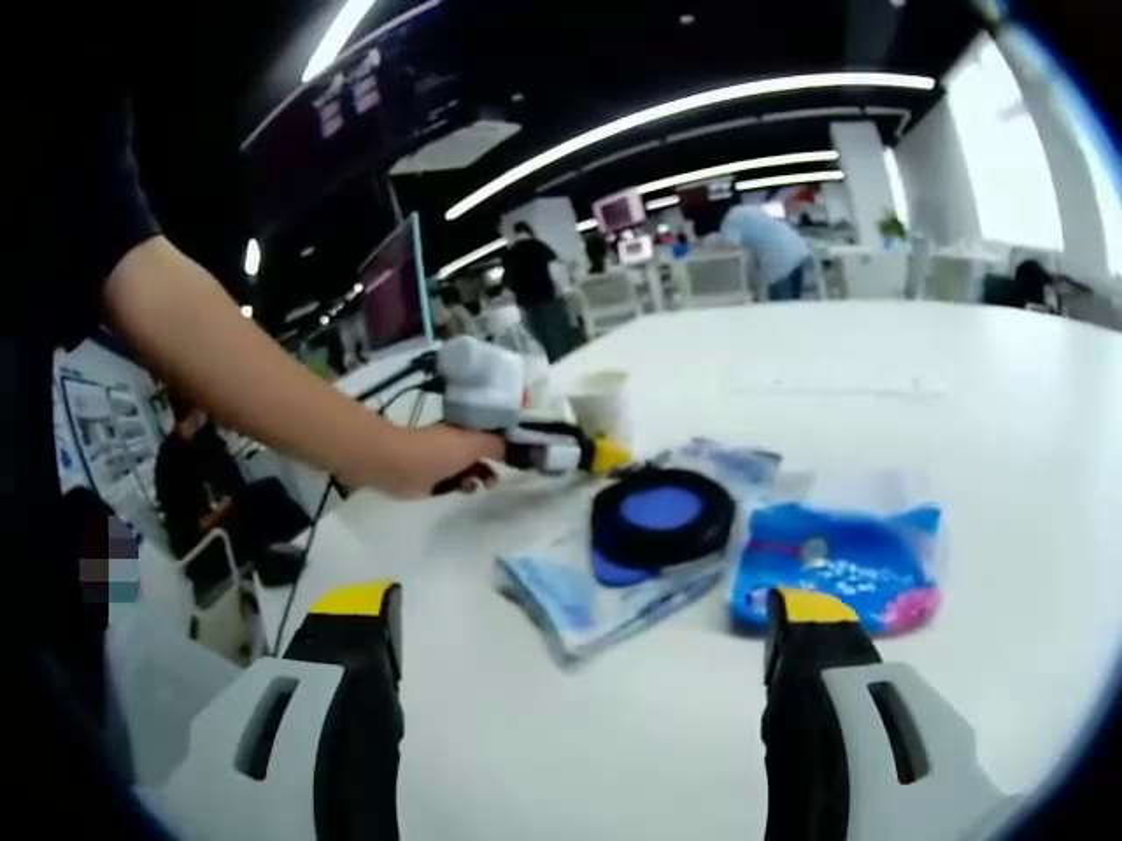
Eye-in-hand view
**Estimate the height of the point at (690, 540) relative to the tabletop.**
approximately 2.0 cm

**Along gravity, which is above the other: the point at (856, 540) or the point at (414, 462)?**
the point at (414, 462)

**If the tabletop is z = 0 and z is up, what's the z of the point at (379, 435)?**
approximately 13.1 cm

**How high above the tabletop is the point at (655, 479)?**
approximately 1.9 cm

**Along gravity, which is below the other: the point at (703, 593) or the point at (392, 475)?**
the point at (703, 593)

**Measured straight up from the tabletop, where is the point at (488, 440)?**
approximately 8.6 cm

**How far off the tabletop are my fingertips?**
approximately 9.3 cm

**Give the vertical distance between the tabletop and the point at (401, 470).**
approximately 10.0 cm

